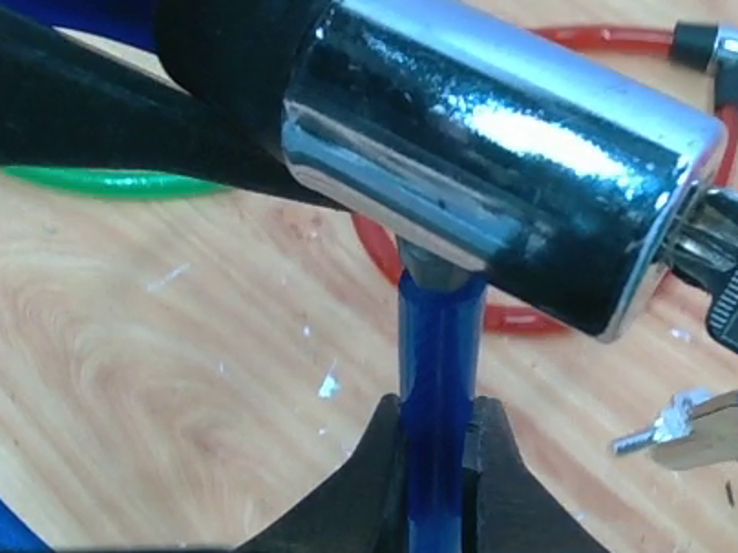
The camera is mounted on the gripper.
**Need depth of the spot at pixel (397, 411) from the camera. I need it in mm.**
131

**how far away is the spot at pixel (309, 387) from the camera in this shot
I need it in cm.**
34.7

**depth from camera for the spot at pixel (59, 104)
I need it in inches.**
3.1

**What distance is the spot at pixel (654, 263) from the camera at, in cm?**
6.7

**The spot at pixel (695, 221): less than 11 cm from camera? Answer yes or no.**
Yes

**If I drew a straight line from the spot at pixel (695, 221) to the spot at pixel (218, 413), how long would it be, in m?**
0.296

